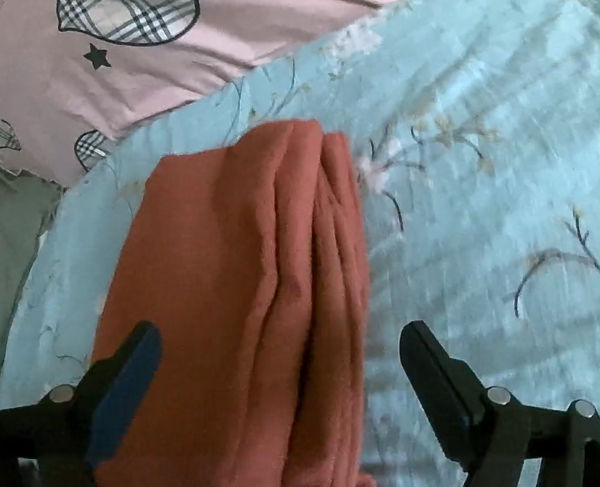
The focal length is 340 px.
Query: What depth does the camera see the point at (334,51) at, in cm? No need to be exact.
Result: 29
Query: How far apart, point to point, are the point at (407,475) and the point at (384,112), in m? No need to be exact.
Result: 0.22
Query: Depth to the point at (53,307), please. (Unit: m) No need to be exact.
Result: 0.43
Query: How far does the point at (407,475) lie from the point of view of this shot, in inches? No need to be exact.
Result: 5
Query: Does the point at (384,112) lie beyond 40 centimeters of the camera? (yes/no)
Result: No
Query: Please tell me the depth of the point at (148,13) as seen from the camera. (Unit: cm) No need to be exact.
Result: 29
